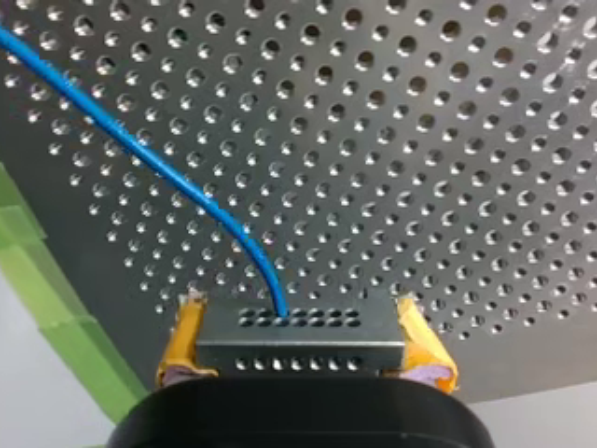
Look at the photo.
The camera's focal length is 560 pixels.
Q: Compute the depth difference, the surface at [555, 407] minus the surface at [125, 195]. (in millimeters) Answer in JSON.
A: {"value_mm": 80}
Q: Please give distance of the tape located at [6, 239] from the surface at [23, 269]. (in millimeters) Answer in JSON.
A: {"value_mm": 23}
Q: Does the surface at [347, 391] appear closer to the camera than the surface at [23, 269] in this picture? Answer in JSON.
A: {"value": true}
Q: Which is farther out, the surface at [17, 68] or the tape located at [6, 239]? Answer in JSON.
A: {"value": "tape located at [6, 239]"}
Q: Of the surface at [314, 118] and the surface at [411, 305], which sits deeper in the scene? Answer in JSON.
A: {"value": "surface at [314, 118]"}
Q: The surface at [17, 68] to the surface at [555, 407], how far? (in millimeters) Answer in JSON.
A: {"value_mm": 402}
